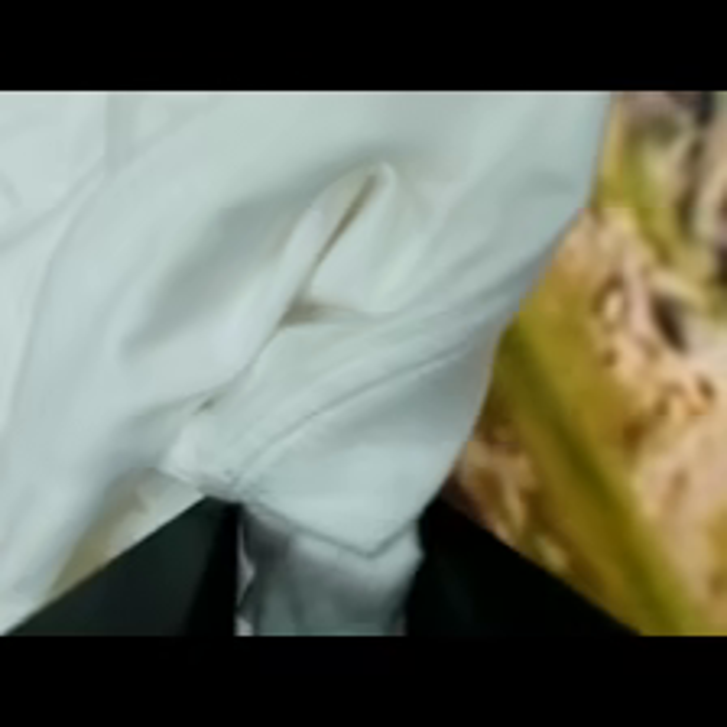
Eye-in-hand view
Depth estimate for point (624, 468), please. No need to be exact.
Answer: I'd say 16 cm.
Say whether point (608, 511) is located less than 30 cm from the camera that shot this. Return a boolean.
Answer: true
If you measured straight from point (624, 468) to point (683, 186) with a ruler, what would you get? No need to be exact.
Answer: My estimate is 6 cm.
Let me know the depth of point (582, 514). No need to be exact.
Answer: Depth: 16 cm.
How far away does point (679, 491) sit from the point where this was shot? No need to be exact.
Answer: Looks like 15 cm.
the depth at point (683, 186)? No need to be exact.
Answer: I'd estimate 15 cm.
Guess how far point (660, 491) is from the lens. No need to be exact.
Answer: Somewhere near 15 cm.
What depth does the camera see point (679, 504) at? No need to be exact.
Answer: Roughly 15 cm from the viewpoint.
